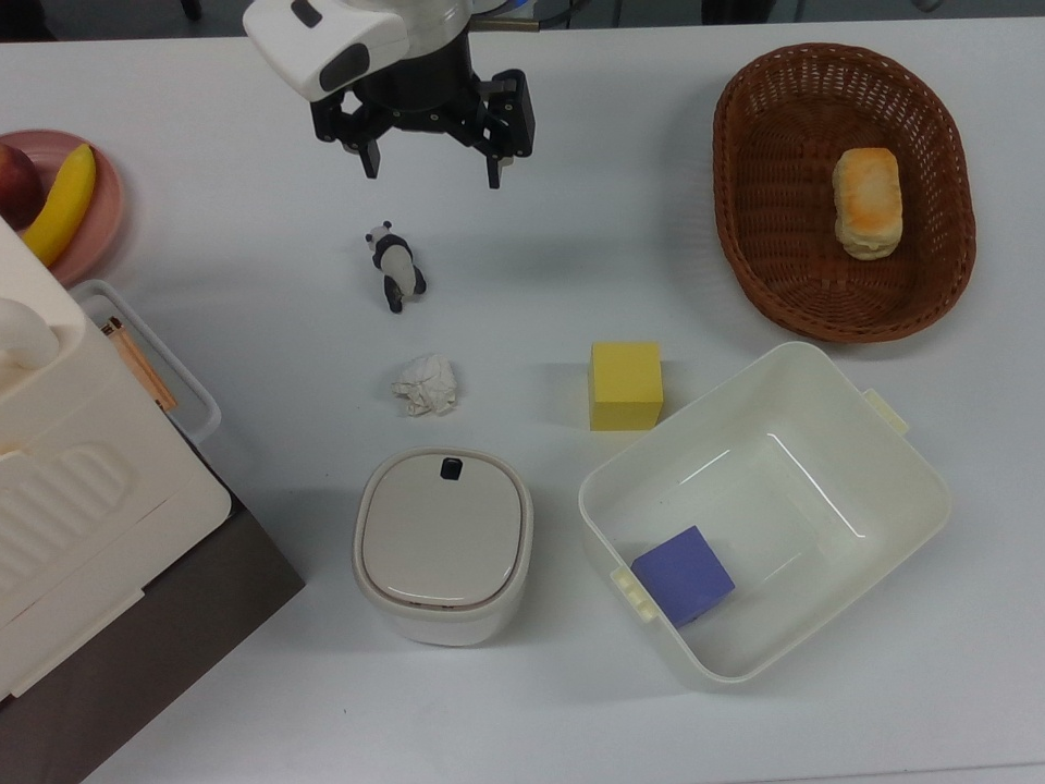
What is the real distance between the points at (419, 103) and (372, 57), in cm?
6.3
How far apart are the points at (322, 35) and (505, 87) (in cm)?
14.4
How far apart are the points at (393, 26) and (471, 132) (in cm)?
13.7
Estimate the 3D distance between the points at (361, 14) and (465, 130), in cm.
14.3
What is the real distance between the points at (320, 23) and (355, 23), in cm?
2.0
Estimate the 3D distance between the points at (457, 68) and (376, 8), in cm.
8.7
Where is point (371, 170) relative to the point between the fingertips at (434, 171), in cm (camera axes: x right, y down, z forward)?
-4.6, 0.2, -1.1
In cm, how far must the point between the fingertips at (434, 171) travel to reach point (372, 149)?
4.8
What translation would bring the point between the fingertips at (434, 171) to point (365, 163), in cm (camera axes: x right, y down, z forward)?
-4.9, -0.1, -1.9
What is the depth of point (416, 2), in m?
0.520
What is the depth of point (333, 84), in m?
0.542
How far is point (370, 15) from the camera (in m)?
0.521
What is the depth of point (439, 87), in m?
0.596
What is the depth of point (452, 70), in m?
0.593
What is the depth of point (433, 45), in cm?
55.5
